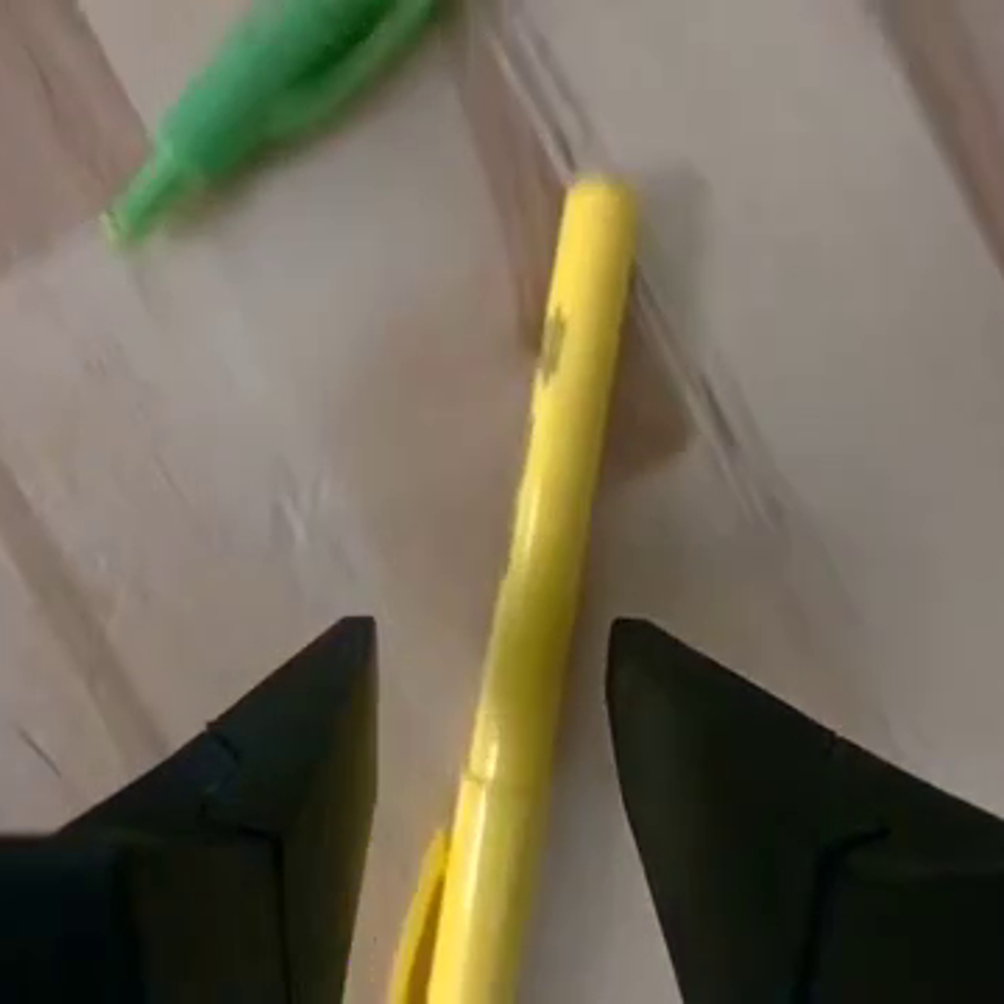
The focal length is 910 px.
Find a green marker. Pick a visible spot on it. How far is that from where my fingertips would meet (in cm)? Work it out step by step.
Where the fingertips would meet: pixel (508, 668), depth ≈ 11.0 cm
Green marker: pixel (271, 90), depth ≈ 11.1 cm
Ahead = object depth − fingertip depth = 11.1 − 11.0 = 0.1 cm
Right of the fingertips ≈ -2.9 cm
Down from the fingertips ≈ -7.1 cm
Distance = √(ahead² + right² + down²) = √(0.1² + (-2.9)² + (-7.1)²) = 7.7 cm
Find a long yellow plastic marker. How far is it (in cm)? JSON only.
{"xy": [522, 559], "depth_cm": 11.3}
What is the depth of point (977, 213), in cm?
11.4
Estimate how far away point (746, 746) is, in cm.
7.3
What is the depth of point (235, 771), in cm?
6.8
